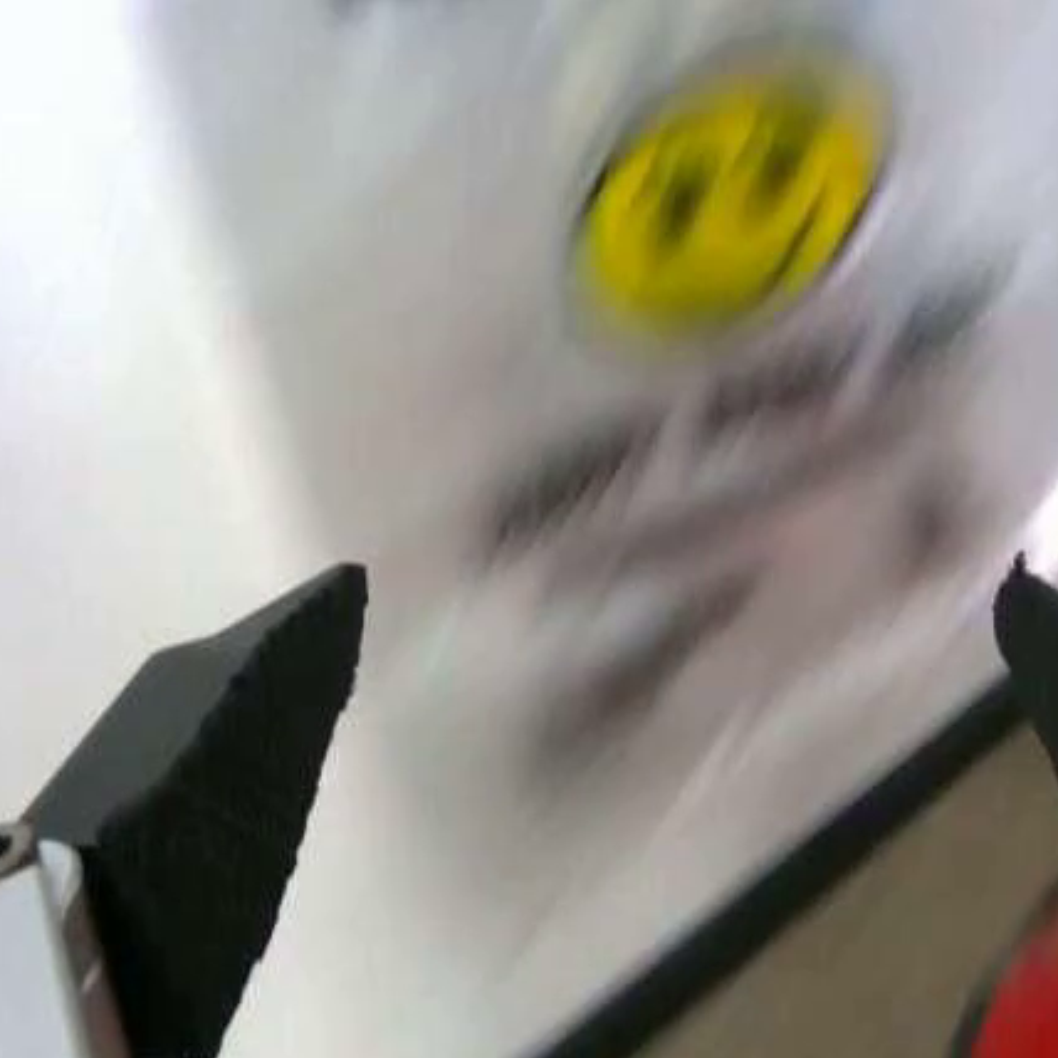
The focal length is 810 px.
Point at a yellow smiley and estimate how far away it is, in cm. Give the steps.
Location: (732, 194)
Edge pixels: (634, 130), (834, 258)
Apparent size = √((834 - 634)² + (258 - 130)²) = 237 px
True size ≈ 8.3 cm
Distance from the camera = focal length · true size / apparent size = 810 · 8.3 / 237 = 28.4 cm
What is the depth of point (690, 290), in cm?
27.2
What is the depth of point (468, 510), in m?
0.259
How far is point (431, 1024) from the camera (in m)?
0.375
